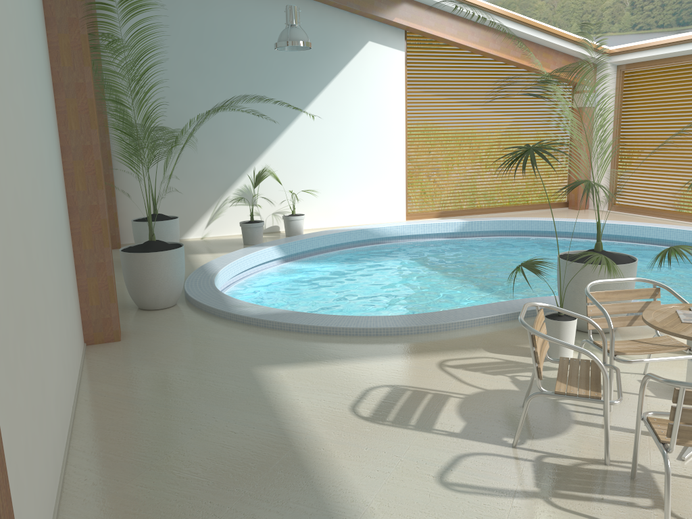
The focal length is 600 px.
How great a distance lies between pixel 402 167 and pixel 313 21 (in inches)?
125

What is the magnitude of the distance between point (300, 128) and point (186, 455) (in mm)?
8344

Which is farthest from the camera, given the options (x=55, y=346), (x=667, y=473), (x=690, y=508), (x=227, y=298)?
(x=227, y=298)

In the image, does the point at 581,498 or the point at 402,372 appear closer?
the point at 581,498

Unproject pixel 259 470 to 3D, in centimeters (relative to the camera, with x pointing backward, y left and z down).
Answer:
(-325, 47, 114)

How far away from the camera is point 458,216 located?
12462mm

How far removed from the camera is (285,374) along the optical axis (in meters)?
4.55

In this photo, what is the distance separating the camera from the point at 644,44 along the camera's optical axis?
1129 centimetres

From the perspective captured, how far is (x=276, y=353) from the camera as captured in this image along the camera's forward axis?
16.4 feet

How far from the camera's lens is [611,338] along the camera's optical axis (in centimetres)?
375

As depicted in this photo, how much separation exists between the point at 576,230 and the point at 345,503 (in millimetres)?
9363

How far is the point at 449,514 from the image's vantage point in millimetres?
2832

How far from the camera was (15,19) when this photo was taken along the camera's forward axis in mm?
3249

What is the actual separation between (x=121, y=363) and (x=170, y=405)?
1006 millimetres

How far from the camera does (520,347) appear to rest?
196 inches

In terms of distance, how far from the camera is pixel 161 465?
131 inches

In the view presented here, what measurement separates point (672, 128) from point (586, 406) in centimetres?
970

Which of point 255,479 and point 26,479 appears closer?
point 26,479

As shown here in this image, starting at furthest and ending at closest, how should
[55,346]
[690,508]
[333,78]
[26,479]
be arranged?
[333,78] → [55,346] → [690,508] → [26,479]

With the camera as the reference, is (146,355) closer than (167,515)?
No

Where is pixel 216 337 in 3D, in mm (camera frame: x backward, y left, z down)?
(-5424, 1171, 706)

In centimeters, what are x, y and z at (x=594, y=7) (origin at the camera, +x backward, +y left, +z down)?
(-1677, -695, -707)

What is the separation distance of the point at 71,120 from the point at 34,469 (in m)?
3.27
